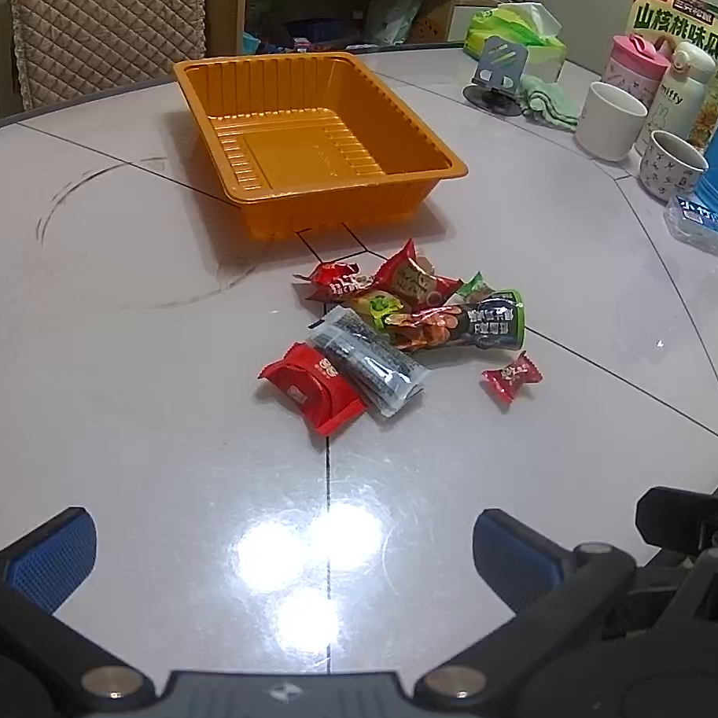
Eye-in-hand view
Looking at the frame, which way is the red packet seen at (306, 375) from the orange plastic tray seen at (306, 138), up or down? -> down
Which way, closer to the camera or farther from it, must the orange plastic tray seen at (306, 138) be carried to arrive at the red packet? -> closer
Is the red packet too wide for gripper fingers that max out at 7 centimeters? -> no
